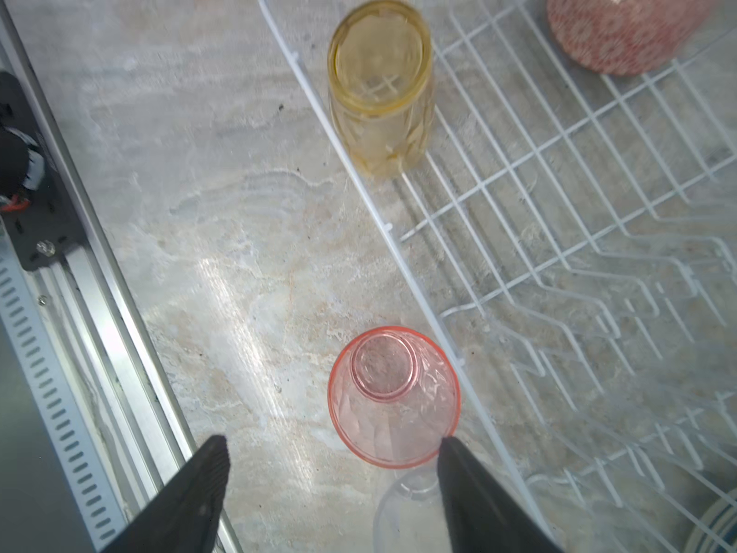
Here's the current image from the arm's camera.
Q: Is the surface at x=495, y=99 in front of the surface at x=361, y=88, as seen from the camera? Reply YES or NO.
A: NO.
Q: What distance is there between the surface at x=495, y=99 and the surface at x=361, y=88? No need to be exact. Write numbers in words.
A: Seven inches.
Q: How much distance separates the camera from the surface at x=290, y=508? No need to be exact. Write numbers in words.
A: Eleven inches.
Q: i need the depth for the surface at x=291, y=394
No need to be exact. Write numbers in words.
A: Eleven inches.
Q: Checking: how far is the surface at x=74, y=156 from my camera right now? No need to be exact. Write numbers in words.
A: Eleven inches.
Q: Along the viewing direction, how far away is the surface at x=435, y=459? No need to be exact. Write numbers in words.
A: Eleven inches.
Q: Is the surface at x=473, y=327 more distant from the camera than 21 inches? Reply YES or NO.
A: NO.
